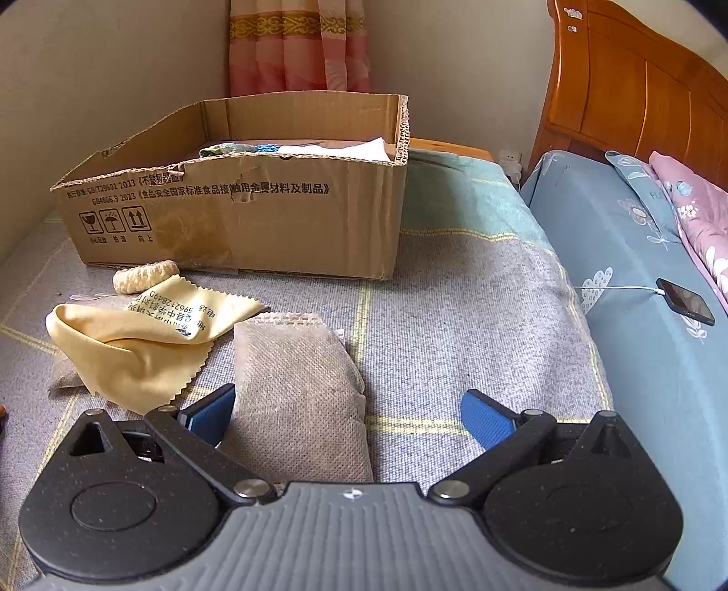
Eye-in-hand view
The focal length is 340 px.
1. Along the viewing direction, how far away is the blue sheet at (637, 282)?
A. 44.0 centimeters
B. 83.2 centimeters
A. 44.0 centimeters
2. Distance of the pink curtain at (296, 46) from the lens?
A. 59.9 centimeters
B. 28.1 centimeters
A. 59.9 centimeters
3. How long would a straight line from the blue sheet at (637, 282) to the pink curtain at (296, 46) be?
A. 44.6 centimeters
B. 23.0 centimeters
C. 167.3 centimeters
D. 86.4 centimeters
D. 86.4 centimeters
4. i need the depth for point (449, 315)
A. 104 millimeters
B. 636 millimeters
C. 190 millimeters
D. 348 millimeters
C. 190 millimeters
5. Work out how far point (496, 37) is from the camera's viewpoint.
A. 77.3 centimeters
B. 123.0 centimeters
A. 77.3 centimeters
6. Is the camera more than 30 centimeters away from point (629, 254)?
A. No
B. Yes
B. Yes
